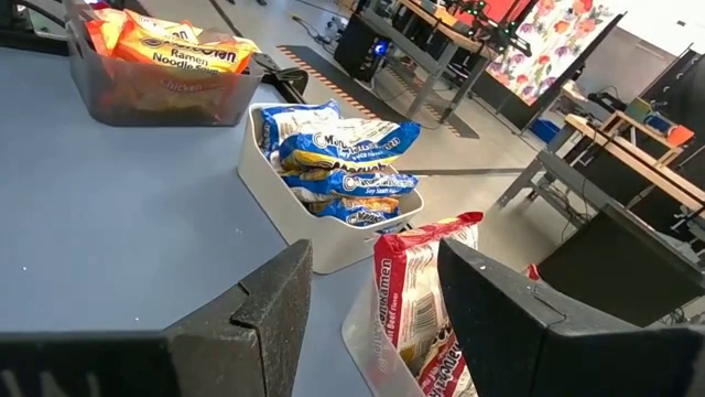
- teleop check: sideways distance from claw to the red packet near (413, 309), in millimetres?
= right by 39
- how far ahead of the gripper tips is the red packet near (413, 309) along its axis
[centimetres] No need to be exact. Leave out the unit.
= 13
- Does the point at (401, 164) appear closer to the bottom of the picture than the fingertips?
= no
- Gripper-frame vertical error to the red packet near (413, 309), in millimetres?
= down by 125
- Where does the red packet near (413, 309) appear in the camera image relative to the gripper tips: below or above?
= below
